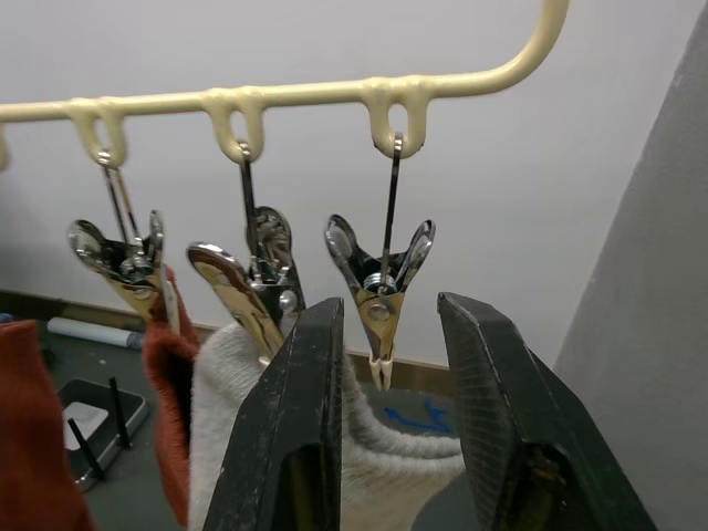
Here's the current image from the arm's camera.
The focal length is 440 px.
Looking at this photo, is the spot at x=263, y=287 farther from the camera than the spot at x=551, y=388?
yes
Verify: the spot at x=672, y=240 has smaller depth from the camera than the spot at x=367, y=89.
no
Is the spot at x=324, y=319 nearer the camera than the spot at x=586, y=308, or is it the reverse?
The spot at x=324, y=319 is closer.
